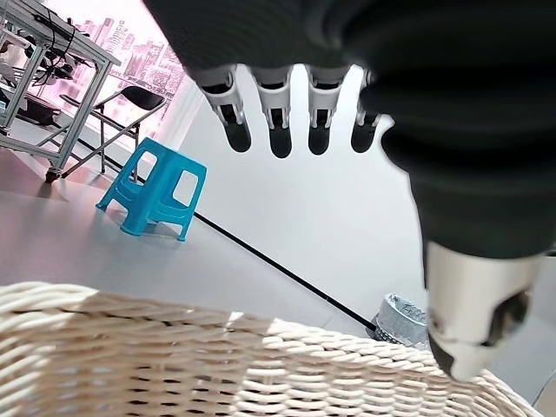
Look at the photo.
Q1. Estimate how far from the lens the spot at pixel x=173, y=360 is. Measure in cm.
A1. About 13.8 centimeters.

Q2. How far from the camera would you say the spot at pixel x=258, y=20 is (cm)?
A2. About 6.1 centimeters.

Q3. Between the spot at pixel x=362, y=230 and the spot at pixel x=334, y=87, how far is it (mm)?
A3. About 1692 millimeters.

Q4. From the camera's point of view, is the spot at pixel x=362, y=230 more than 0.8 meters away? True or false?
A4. True.

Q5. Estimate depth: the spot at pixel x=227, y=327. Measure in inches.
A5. About 5.8 inches.

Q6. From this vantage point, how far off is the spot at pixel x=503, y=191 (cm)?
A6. About 5.4 centimeters.

